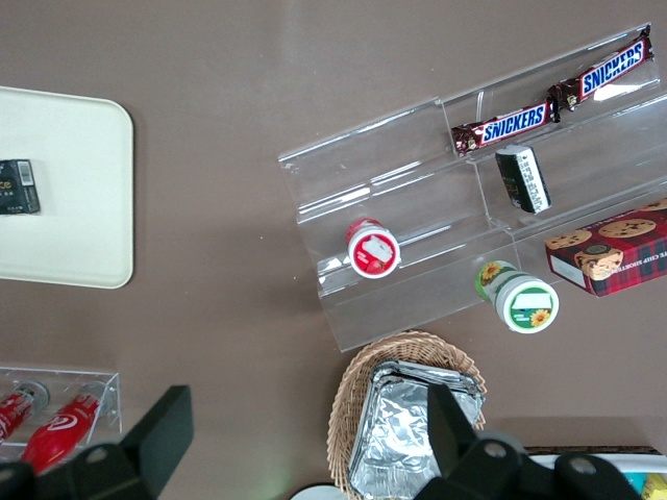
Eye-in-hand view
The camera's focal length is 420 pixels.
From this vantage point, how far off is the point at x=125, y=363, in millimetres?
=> That's 635 mm.
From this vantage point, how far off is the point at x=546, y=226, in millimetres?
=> That's 496 mm.
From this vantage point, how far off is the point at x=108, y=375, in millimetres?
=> That's 639 mm.
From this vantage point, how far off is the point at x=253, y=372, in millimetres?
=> That's 641 mm.
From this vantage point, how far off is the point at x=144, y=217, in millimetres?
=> That's 580 mm.
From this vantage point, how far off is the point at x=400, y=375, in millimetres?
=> That's 571 mm.
